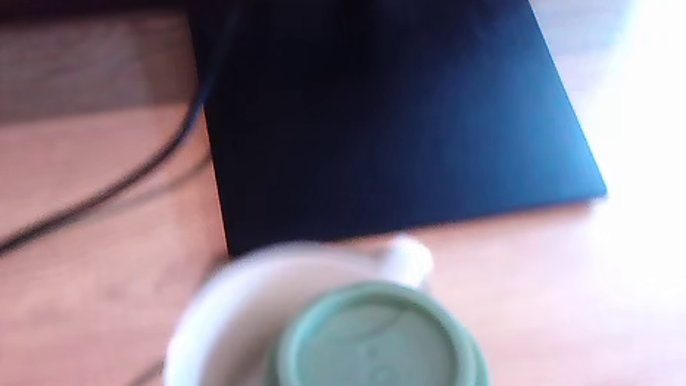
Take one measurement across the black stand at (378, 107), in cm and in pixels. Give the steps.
True size ≈ 17.9 cm
Edges: (209, 133), (560, 81)
Size in the image = sqrt((560 - 209)^2 + (133 - 81)^2) = 355 px
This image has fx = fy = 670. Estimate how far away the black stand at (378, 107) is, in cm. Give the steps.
Depth = focal length * true size / size in the image = 670 * 17.9 / 355 = 33.8 cm
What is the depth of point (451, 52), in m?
0.35
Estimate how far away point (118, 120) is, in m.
0.32
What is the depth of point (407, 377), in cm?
10.2
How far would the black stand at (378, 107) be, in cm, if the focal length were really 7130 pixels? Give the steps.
Depth = focal length * true size / size in the image = 7130 * 17.9 / 355 = 359.5 cm
